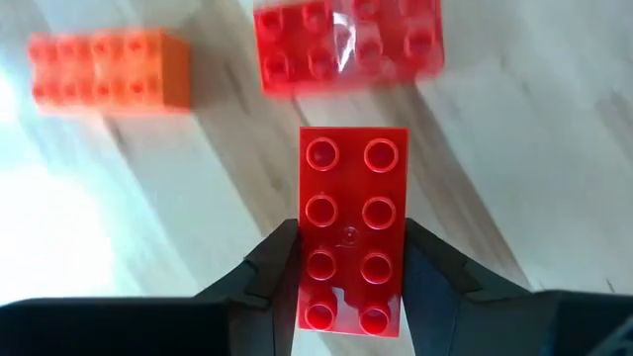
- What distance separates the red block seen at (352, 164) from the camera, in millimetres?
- The red block seen at (352, 164) appears at a camera distance of 90 mm.
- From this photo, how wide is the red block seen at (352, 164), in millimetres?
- Edge to edge, the red block seen at (352, 164) spans 30 mm.
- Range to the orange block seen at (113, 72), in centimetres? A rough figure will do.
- The distance between the lens and the orange block seen at (113, 72) is 13 cm.
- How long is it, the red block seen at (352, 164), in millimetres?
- The longest side of the red block seen at (352, 164) is approximately 60 mm.
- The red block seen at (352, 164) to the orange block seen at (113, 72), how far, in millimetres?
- The 3D distance between the red block seen at (352, 164) and the orange block seen at (113, 72) comes to 108 mm.
